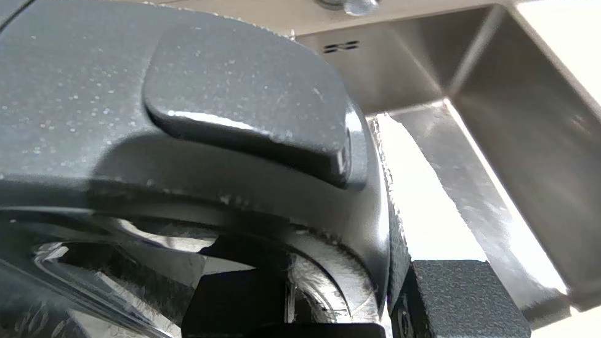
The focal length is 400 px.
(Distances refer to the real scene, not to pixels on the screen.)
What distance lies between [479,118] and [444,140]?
2.50 inches

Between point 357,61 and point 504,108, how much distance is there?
231 millimetres

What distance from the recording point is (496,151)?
627 millimetres

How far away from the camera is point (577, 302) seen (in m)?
0.55

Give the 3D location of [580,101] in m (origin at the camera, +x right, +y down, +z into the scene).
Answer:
(0.335, -0.081, 0.475)

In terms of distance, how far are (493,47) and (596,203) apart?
24.9 centimetres

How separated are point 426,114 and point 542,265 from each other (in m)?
0.29

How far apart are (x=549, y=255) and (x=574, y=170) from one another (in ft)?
0.49

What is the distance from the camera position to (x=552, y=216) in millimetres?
560

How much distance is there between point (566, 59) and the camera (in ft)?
1.64

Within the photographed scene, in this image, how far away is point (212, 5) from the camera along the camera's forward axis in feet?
1.66

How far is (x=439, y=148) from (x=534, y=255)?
0.21 m

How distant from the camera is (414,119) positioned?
0.69 meters

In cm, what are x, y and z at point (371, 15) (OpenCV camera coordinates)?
(9.3, -20.0, 51.5)

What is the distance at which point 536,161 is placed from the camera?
1.827ft

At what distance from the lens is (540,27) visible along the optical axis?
20.86 inches

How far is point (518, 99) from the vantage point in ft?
1.83

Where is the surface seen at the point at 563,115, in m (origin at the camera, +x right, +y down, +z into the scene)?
(0.330, -0.067, 0.499)
